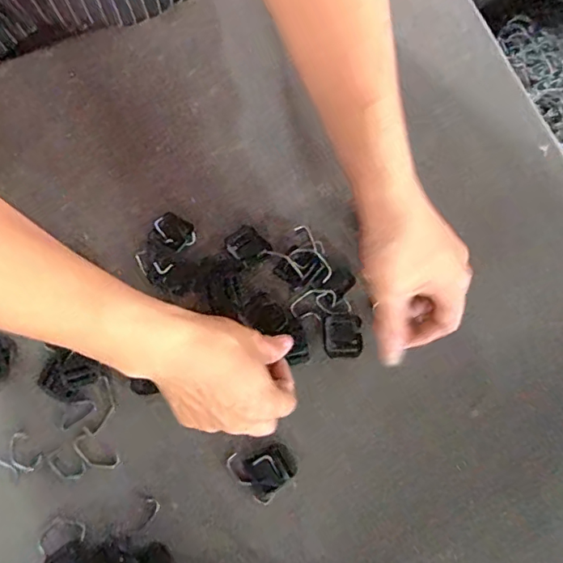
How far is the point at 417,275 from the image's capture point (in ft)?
1.03

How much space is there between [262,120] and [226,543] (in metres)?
0.34

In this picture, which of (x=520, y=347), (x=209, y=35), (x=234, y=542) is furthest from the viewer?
(x=209, y=35)

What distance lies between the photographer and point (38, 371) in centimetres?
40.1

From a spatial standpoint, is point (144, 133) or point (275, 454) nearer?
point (275, 454)

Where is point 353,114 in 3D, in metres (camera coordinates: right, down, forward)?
(0.041, -0.096, 0.297)

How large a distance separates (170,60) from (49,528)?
39.9 centimetres

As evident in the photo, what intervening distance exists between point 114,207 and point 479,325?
316mm

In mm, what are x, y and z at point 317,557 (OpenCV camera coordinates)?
(26, 196, 368)

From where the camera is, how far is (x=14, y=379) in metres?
0.40

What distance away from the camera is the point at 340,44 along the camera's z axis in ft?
0.92

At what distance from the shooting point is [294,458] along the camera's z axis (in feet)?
1.27

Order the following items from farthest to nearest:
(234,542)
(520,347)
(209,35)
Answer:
(209,35) > (520,347) > (234,542)

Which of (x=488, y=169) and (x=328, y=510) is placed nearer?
(x=328, y=510)

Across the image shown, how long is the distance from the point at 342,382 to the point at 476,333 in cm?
11.7

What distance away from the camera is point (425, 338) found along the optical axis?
14.41 inches

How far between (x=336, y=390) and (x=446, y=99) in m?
0.28

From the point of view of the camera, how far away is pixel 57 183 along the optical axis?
0.43 metres

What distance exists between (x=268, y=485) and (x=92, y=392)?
0.498ft

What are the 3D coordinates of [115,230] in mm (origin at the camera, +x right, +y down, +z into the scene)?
(-136, -42, 422)

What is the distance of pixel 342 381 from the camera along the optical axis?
40.5 cm

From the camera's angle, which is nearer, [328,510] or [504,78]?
[328,510]

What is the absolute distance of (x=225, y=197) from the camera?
44.0 centimetres
